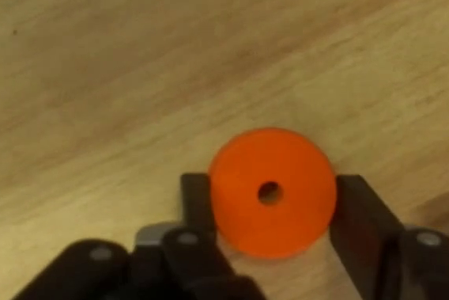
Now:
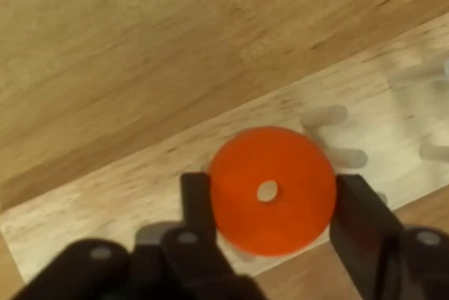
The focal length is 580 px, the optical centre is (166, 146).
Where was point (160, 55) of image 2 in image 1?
out of view
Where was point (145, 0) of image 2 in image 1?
out of view
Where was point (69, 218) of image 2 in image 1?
out of view
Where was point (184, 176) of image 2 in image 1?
on the gripper
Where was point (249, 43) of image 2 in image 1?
out of view
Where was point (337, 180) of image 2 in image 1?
on the gripper
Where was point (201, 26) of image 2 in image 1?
out of view
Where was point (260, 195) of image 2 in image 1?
moved
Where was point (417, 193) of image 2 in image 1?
out of view
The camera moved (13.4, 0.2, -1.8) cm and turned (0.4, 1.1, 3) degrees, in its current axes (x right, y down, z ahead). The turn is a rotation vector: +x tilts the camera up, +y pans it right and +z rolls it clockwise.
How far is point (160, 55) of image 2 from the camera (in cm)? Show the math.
In image 1: out of view, so can't triangulate
Depth by eye ≈ 20.3 cm
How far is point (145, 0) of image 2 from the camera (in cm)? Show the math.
In image 1: out of view, so can't triangulate
Depth by eye ≈ 20.2 cm
